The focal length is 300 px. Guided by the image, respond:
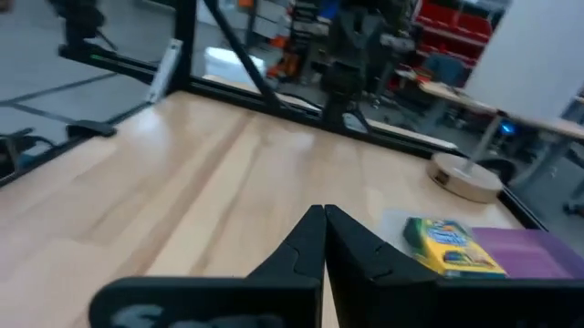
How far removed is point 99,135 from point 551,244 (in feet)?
2.18

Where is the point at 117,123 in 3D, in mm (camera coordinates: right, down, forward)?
(-282, -68, 469)

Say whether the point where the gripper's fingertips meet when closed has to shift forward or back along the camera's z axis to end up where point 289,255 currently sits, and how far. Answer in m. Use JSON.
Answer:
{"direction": "back", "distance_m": 0.042}

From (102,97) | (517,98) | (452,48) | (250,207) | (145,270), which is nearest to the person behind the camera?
(145,270)

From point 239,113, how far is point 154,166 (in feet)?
0.90

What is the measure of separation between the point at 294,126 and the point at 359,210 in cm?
28.5

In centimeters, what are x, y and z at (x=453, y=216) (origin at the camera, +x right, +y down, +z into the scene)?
(26.6, 8.4, 48.9)

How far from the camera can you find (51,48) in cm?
302.0

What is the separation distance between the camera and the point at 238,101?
0.67 m

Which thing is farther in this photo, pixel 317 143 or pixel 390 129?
pixel 390 129

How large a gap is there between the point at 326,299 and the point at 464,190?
0.40 m

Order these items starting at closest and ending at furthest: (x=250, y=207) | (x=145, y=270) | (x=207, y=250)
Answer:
(x=145, y=270) < (x=207, y=250) < (x=250, y=207)

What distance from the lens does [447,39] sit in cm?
341.7

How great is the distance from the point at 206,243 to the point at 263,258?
6.1 centimetres

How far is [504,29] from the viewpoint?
0.49 metres

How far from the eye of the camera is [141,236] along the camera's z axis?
0.29 m

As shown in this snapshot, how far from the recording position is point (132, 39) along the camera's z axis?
3.47 m

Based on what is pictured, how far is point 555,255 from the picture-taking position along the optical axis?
403 millimetres

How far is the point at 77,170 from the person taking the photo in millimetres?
351

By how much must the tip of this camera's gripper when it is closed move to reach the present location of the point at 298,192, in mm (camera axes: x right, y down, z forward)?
(-3, 21, 325)

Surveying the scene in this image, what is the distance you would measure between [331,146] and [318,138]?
3.4 cm

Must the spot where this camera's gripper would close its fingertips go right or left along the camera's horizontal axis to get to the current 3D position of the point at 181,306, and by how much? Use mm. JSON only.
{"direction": "left", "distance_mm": 24}

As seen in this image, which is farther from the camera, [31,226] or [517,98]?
[517,98]

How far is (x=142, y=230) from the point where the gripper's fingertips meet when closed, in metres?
0.26

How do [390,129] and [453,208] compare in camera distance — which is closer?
[453,208]

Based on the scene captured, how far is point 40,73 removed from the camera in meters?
2.46

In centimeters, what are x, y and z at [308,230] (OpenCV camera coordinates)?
(0.4, 1.8, 8.2)
